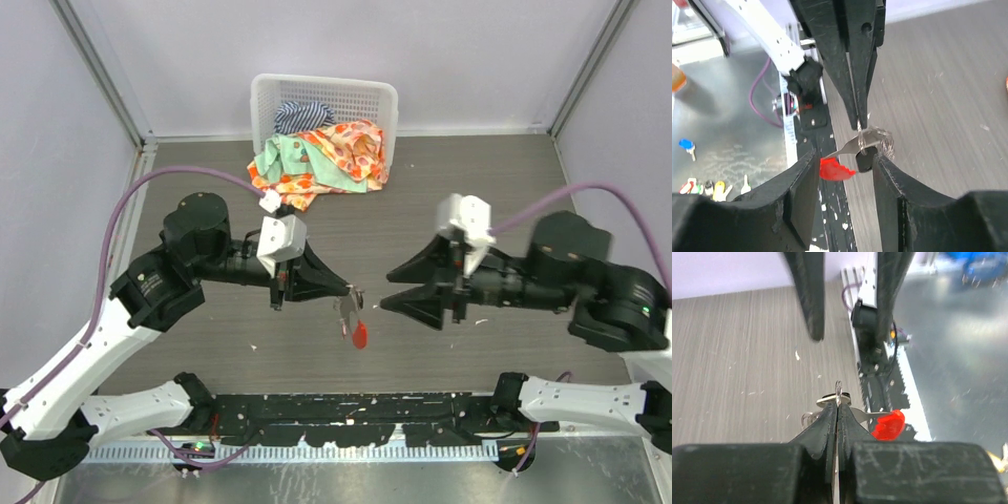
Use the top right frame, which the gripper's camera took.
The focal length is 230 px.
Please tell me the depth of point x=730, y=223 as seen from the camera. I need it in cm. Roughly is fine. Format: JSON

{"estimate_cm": 5}

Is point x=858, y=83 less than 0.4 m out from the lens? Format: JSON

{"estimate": true}

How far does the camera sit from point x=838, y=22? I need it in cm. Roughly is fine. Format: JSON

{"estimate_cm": 16}

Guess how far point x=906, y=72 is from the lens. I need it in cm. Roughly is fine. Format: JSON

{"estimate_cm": 65}

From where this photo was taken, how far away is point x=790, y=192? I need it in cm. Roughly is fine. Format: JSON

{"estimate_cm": 8}

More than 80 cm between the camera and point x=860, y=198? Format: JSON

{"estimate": false}

